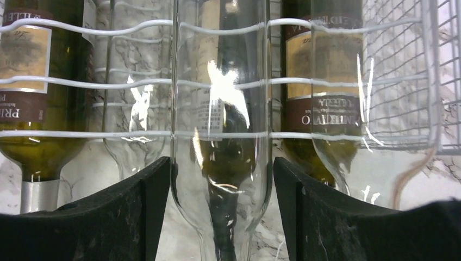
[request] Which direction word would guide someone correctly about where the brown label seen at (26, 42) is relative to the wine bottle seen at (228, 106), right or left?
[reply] Left.
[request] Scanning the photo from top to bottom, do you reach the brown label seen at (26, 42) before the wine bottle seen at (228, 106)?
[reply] Yes.
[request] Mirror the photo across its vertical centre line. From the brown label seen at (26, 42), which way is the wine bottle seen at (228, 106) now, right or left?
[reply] Left.
